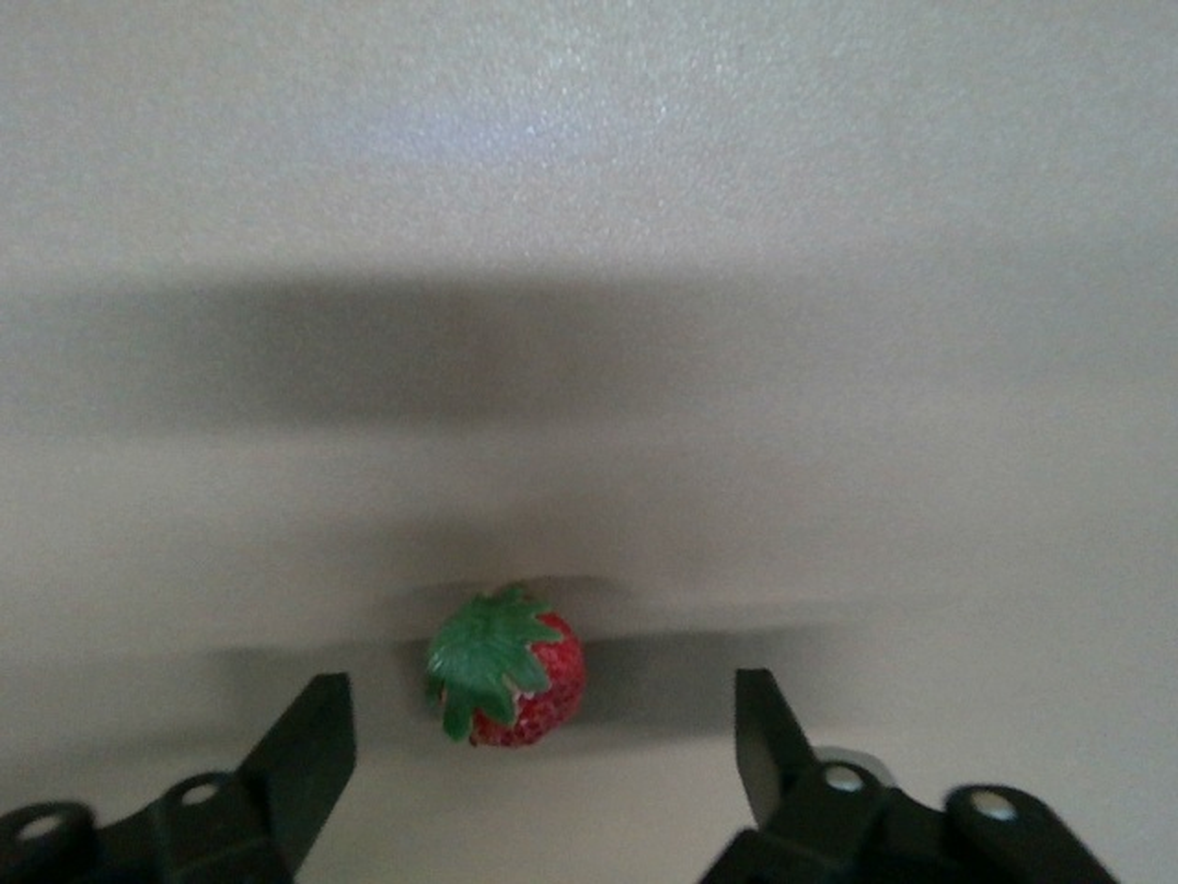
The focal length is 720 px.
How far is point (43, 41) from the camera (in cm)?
11.8
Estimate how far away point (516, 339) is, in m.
0.139
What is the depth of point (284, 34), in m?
0.120
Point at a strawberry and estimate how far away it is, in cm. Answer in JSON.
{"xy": [505, 667], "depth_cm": 14.4}
